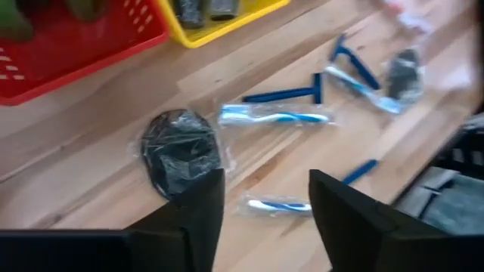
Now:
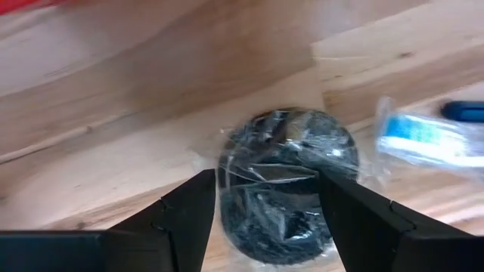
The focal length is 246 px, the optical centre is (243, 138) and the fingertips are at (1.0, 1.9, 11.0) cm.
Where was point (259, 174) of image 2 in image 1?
[163, 142]
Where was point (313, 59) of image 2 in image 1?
[179, 89]
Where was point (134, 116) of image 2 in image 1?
[89, 134]
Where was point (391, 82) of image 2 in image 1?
[216, 93]
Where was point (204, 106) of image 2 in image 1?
[127, 122]
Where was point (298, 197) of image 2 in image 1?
[190, 154]
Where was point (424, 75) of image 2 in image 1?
[229, 87]
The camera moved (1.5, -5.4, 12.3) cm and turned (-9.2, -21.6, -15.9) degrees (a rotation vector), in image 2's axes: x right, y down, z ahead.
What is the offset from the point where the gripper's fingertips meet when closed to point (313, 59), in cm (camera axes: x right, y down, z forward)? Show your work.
Same point in image 1: (179, 89)
Lens distortion: small, but the parallax is too slight for a reliable depth
Estimated depth ≈ 11.2 cm
Right of the camera = (x - centre x) · depth / focal length = (313 - 243) · 11.2 / 246 = 3.2 cm
Down from the camera = (y - centre y) · depth / focal length = (59 - 138) · 11.2 / 246 = -3.6 cm
Offset = (right, down, depth) - fingertips = (3.2, -3.6, 11.2) - (1.0, 1.9, 11.0) = (2.2, -5.5, 0.2) cm
Between the fingers? no
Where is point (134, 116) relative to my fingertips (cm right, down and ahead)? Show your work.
Same point in image 1: (89, 134)
Lens distortion: small
Corrected for the turn = (89, 134) rotated by (9.2, 21.6, 15.9) degrees = (206, 72)
Disparity in x = 206 - 134 = 72 px
Pixels from centre = 206 - 243 = -37 px
Depth = (focal length · move right - pixels from centre · move ahead) / disparity = (246 · 1.5 - (-37) · 12.3) / 72 = (369 - (-455.1)) / 72 = 824.1 / 72 = 11.4 cm
Right of the camera = (x - centre x) · depth / focal length = (134 - 243) · 11.4 / 246 = -5.1 cm
Down from the camera = (y - centre y) · depth / focal length = (116 - 138) · 11.4 / 246 = -1.0 cm
Offset = (right, down, depth) - fingertips = (-5.1, -1.0, 11.4) - (1.0, 1.9, 11.0) = (-6.1, -2.9, 0.4) cm
Between the fingers? no
